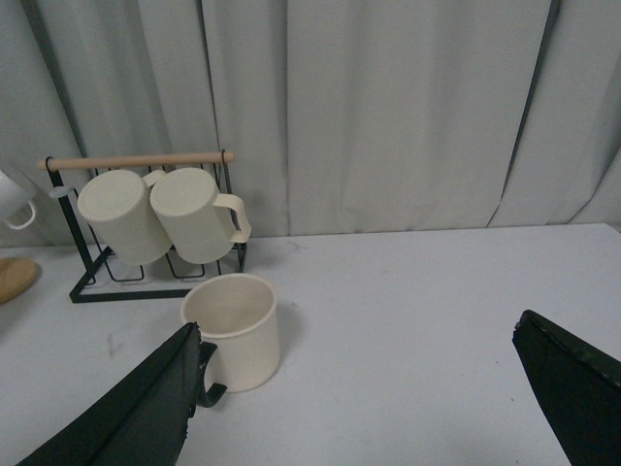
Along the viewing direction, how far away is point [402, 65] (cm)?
around 48.6 centimetres

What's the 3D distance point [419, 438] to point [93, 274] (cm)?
around 47.2 centimetres

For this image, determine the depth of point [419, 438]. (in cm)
around 34.4 centimetres

